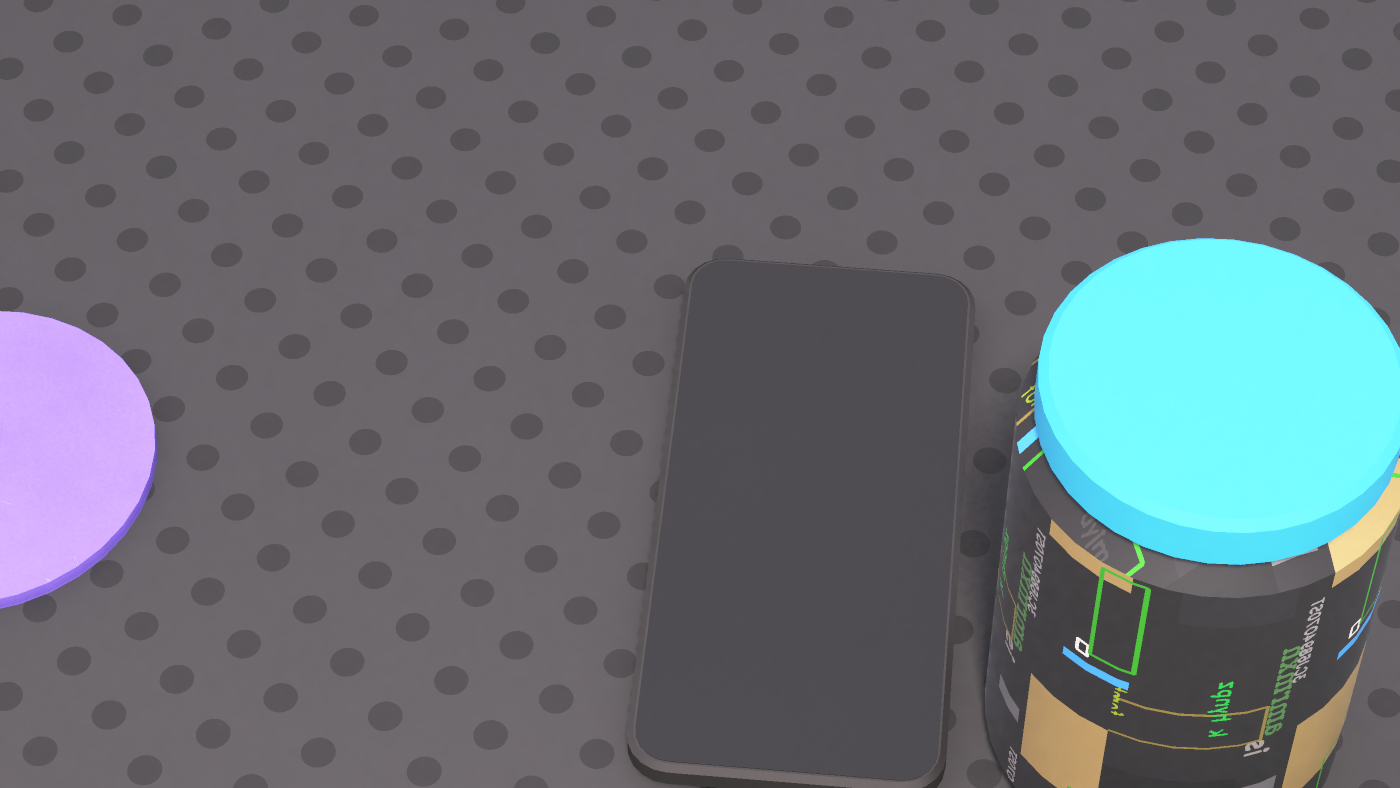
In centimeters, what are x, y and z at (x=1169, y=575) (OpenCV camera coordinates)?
(9.4, 3.6, 69.7)

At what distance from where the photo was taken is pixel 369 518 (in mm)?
848

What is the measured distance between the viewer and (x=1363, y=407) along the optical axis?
0.700 m

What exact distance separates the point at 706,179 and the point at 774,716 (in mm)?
171

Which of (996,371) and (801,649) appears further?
(996,371)

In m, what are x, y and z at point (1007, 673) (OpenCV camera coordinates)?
(0.068, 0.062, 0.770)

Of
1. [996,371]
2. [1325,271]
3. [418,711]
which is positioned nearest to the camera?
[1325,271]

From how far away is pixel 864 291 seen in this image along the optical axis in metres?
0.879

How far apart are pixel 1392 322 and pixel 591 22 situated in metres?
0.230

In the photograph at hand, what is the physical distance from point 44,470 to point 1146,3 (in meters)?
0.324

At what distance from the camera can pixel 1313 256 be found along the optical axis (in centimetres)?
89.6

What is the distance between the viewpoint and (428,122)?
3.035 ft

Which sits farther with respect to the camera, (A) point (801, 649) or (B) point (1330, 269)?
(B) point (1330, 269)

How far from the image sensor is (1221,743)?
0.741 meters

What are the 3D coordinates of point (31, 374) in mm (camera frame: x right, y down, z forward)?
(-167, -5, 870)

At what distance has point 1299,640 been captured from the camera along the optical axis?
2.348 ft

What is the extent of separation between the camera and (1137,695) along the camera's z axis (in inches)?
28.78

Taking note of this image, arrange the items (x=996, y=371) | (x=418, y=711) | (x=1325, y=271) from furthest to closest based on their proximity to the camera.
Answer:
(x=996, y=371) → (x=418, y=711) → (x=1325, y=271)

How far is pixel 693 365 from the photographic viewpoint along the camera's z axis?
2.838 ft

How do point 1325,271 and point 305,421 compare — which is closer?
point 1325,271

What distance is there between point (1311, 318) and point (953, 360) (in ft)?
0.538

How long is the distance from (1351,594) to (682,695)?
0.553 ft

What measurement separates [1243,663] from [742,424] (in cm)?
17.7
